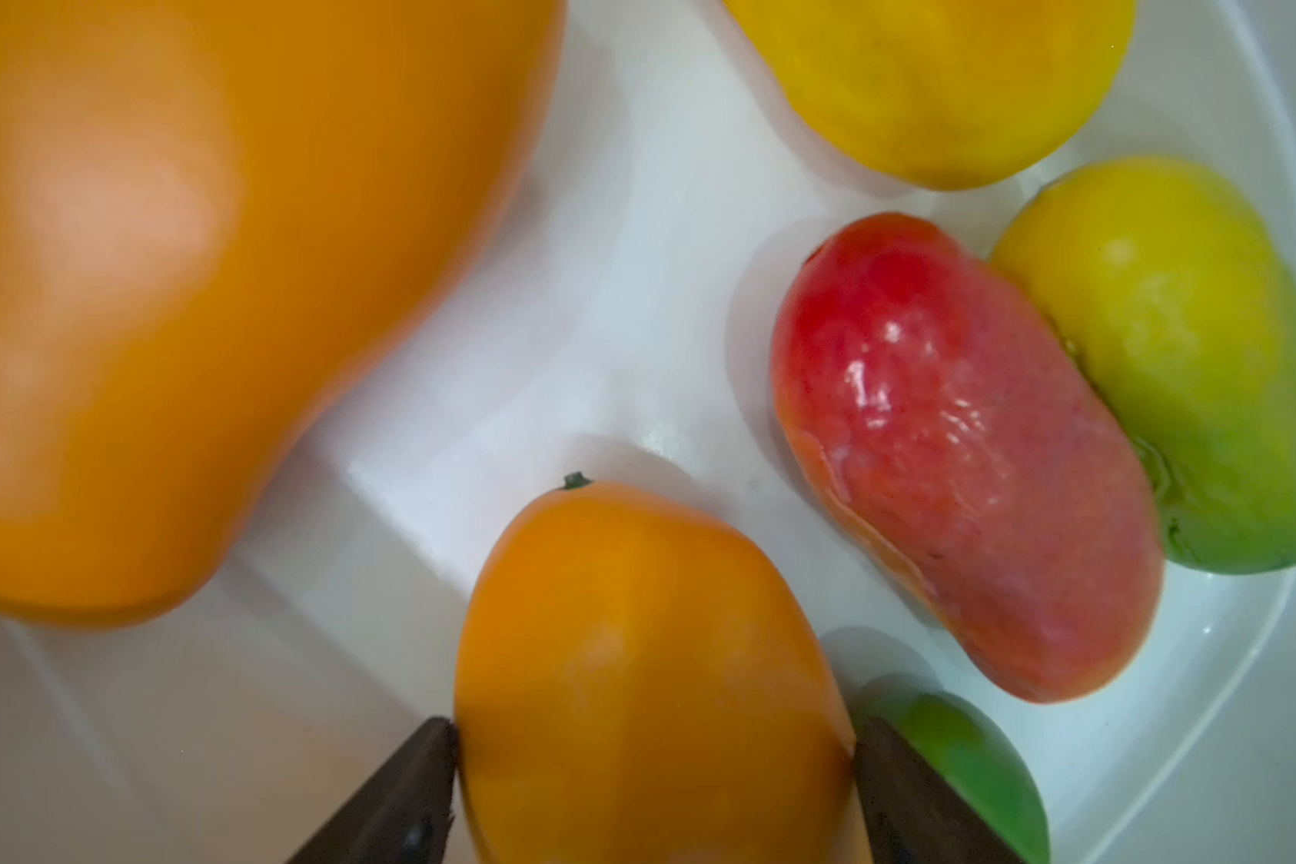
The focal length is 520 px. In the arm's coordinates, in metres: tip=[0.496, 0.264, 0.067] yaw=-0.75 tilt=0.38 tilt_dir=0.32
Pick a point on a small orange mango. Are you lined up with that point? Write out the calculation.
Small orange mango: pixel (635, 624)
Where the gripper would land: (659, 745)
Gap right in the image ≈ -0.005 m
Gap up in the image ≈ 0.026 m
Image right, in the arm's axes = (cos(yaw), sin(yaw)) = (cos(-0.75), sin(-0.75)) = (0.732, -0.682)
Image up, in the arm's axes = (-sin(yaw), cos(yaw)) = (0.682, 0.732)
Move = gap right × image right + gap up × image up = -0.005 × (0.732, -0.682) + 0.026 × (0.682, 0.732) = (0.014, 0.022) m
New position = tip + move = (0.496, 0.264) + (0.014, 0.022) = (0.510, 0.286) m
Length of the move = √(0.014² + 0.022²) = 0.026 m
Lined up (within 0.02 m)? 0.026 ≥ 0.02, so no
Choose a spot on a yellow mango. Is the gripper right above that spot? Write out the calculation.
Yellow mango: pixel (931, 71)
Where the gripper would land: (659, 745)
Gap right in the image ≈ 0.051 m
Gap up in the image ≈ 0.114 m
Image right, in the arm's axes = (cos(yaw), sin(yaw)) = (cos(-0.75), sin(-0.75)) = (0.732, -0.682)
Image up, in the arm's axes = (-sin(yaw), cos(yaw)) = (0.682, 0.732)
Move = gap right × image right + gap up × image up = 0.051 × (0.732, -0.682) + 0.114 × (0.682, 0.732) = (0.115, 0.049) m
New position = tip + move = (0.496, 0.264) + (0.115, 0.049) = (0.611, 0.313) m
Length of the move = √(0.115² + 0.049²) = 0.125 m
Lined up (within 0.02 m)? 0.125 ≥ 0.02, so no
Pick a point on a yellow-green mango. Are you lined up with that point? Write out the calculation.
Yellow-green mango: pixel (1181, 359)
Where the gripper would land: (659, 745)
Gap right in the image ≈ 0.108 m
Gap up in the image ≈ 0.066 m
Image right, in the arm's axes = (cos(yaw), sin(yaw)) = (cos(-0.75), sin(-0.75)) = (0.732, -0.682)
Image up, in the arm's axes = (-sin(yaw), cos(yaw)) = (0.682, 0.732)
Move = gap right × image right + gap up × image up = 0.108 × (0.732, -0.682) + 0.066 × (0.682, 0.732) = (0.124, -0.025) m
New position = tip + move = (0.496, 0.264) + (0.124, -0.025) = (0.620, 0.239) m
Length of the move = √(0.124² + (-0.025)²) = 0.126 m
Lined up (within 0.02 m)? 0.126 ≥ 0.02, so no
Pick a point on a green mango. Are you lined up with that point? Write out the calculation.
Green mango: pixel (973, 766)
Where the gripper would land: (659, 745)
Gap right in the image ≈ 0.076 m
Gap up in the image ≈ -0.020 m
Image right, in the arm's axes = (cos(yaw), sin(yaw)) = (cos(-0.75), sin(-0.75)) = (0.732, -0.682)
Image up, in the arm's axes = (-sin(yaw), cos(yaw)) = (0.682, 0.732)
Move = gap right × image right + gap up × image up = 0.076 × (0.732, -0.682) + (-0.020) × (0.682, 0.732) = (0.042, -0.066) m
New position = tip + move = (0.496, 0.264) + (0.042, -0.066) = (0.538, 0.198) m
Length of the move = √(0.042² + (-0.066)²) = 0.078 m
Lined up (within 0.02 m)? 0.078 ≥ 0.02, so no
